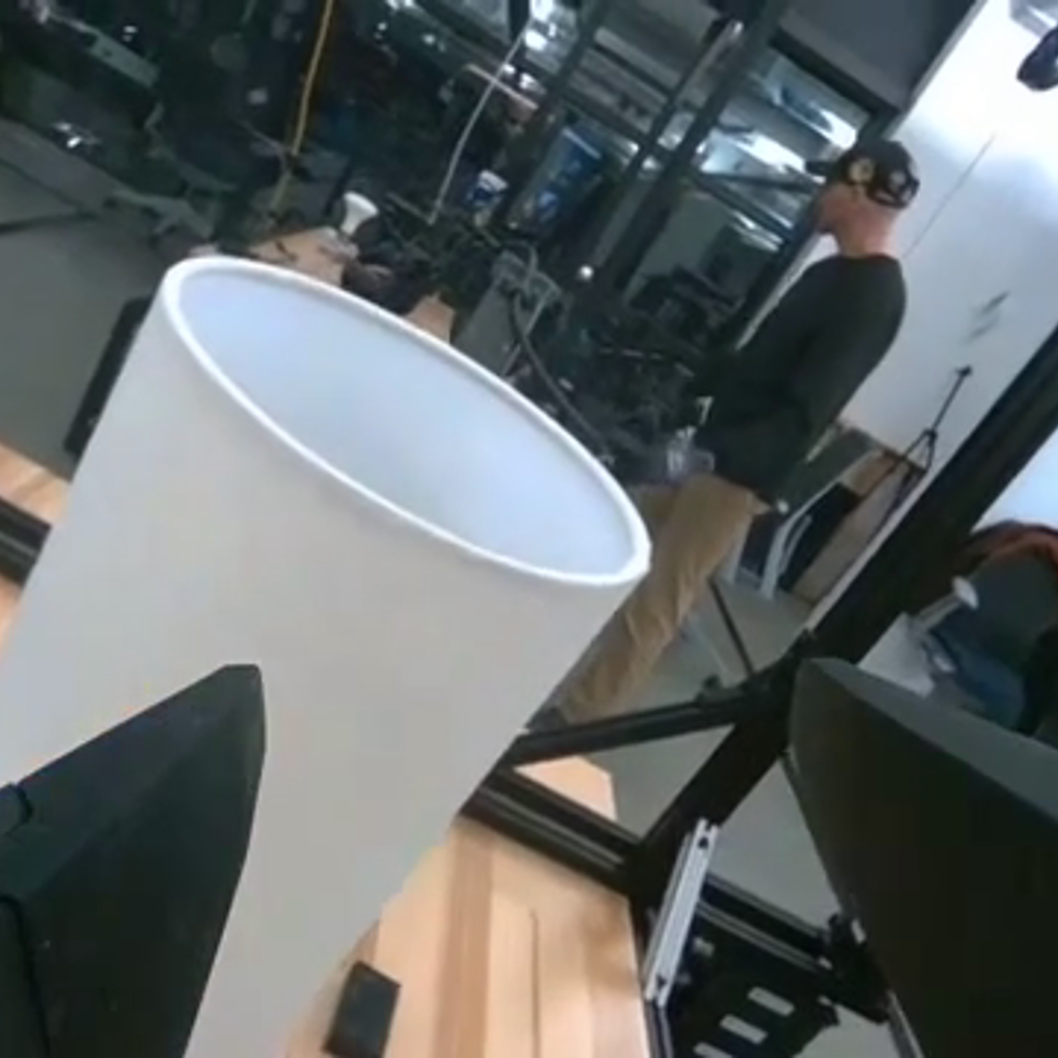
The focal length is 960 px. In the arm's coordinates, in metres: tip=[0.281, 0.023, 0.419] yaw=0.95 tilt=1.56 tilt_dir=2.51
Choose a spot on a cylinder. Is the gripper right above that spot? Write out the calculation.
Cylinder: pixel (304, 648)
Where the gripper would land: below the picture
Gap right in the picture ≈ -0.017 m
Gap up in the picture ≈ 0.102 m
Picture right, in the arm's axes = (cos(yaw), sin(yaw)) = (cos(0.95), sin(0.95)) = (0.582, 0.813)
Picture up, in the arm's axes = (-sin(yaw), cos(yaw)) = (-0.813, 0.582)
Move = gap right * picture right + gap up * picture up = -0.017 * (0.582, 0.813) + 0.102 * (-0.813, 0.582) = (-0.093, 0.046) m
Target = tip + move = (0.281, 0.023) + (-0.093, 0.046) = (0.188, 0.069) m
Length of the move = sqrt((-0.093)^2 + 0.046^2) = 0.104 m
Lined up (within 0.02 m)? 0.104 >= 0.02, so no
